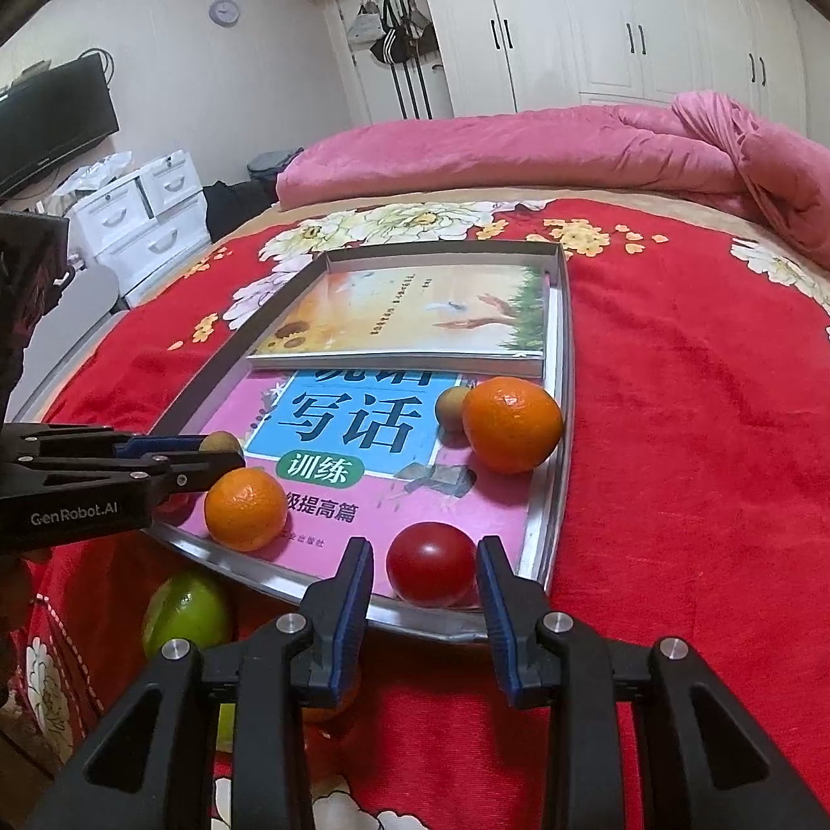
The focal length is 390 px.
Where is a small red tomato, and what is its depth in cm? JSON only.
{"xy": [430, 560], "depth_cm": 11.8}
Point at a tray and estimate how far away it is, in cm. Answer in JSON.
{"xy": [207, 405], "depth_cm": 23.8}
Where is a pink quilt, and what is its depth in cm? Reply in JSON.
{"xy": [647, 148], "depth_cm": 43.0}
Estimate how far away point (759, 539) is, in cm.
12.4
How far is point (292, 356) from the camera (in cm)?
24.9
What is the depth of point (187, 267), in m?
0.578
